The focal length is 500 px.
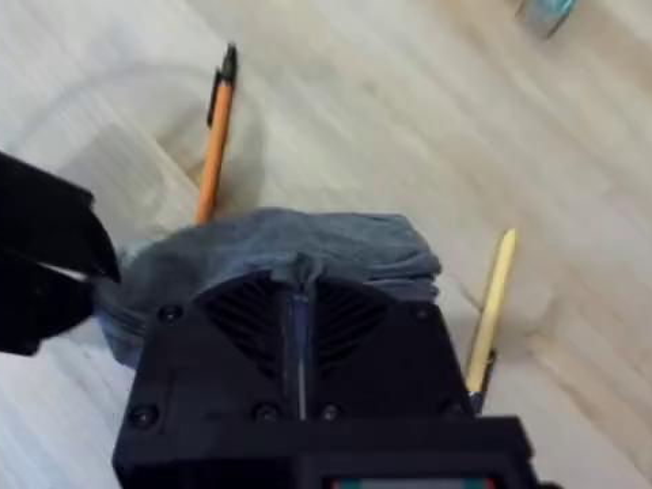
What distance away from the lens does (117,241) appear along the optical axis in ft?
1.176

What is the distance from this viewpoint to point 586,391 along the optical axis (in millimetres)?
347

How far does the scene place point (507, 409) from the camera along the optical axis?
345 mm

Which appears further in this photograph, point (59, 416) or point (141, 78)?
point (141, 78)

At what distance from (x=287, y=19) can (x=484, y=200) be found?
0.204 m

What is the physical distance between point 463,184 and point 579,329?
126 millimetres

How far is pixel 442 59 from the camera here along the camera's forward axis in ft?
1.248

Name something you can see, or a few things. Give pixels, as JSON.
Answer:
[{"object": "cloth", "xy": [273, 251]}]

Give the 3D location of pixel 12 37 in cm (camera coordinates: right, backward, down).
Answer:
(-25.1, -38.0, -16.7)

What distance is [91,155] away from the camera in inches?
14.47

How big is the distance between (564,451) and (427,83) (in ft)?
0.896

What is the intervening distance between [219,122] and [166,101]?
0.162 feet

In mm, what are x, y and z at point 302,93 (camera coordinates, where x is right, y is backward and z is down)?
(-19, -376, -115)

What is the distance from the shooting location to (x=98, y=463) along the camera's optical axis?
336 millimetres

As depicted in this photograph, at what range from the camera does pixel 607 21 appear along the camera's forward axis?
38.6 centimetres

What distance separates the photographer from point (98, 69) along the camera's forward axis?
377 mm
